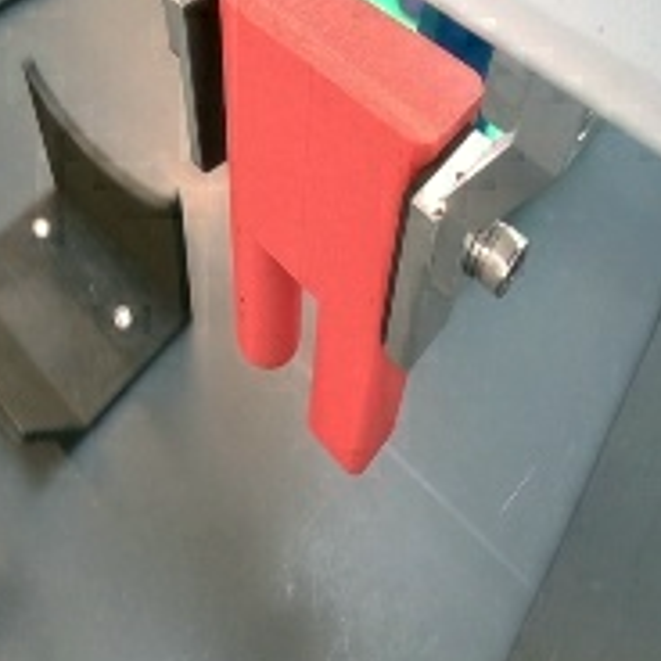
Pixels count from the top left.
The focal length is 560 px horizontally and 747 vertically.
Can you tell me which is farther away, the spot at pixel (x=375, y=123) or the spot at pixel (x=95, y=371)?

spot at pixel (x=95, y=371)

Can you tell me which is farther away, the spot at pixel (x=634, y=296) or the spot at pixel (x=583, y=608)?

spot at pixel (x=634, y=296)

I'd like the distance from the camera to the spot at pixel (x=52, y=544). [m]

0.255

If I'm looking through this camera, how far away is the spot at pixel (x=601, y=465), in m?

0.299

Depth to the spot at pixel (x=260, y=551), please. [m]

0.267

